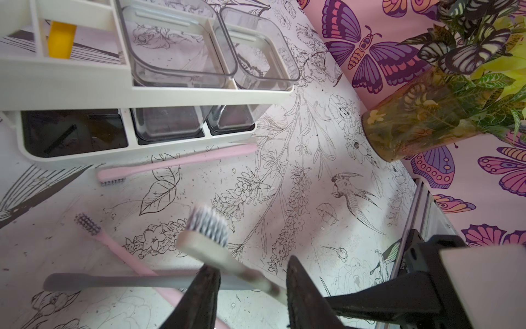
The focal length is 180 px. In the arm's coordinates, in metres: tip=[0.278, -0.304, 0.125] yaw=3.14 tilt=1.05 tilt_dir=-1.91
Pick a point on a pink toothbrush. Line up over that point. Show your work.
Pink toothbrush: pixel (170, 294)
Where the gripper would land: (198, 266)
Error right in the picture ≈ -0.022 m
Error up in the picture ≈ -0.020 m
Picture right, in the arm's axes = (cos(yaw), sin(yaw)) = (cos(3.14), sin(3.14)) = (-1.000, 0.002)
Picture up, in the arm's axes = (-sin(yaw), cos(yaw)) = (-0.002, -1.000)
Move = error right × picture right + error up × picture up = -0.022 × (-1.000, 0.002) + (-0.020) × (-0.002, -1.000) = (0.022, 0.020) m
New position = tip + move = (0.278, -0.304) + (0.022, 0.020) = (0.300, -0.284) m
Length of the move = √(0.022² + 0.020²) = 0.030 m
Already lined up (within 0.02 m)? 0.030 ≥ 0.02, so no
